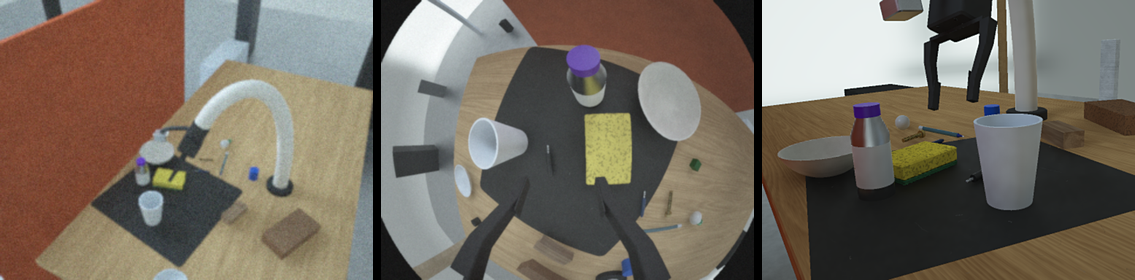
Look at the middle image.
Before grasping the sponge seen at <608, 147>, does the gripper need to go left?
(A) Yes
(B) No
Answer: (B)
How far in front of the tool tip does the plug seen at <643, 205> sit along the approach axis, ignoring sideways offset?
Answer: 2.2 cm
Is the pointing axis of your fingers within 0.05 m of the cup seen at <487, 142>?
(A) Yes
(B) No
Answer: (B)
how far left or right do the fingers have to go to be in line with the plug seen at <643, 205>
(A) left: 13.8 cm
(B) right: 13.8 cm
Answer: (B)
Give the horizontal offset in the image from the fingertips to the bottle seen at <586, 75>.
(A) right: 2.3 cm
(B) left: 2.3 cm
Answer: (A)
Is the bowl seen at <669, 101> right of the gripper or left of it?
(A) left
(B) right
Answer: (B)
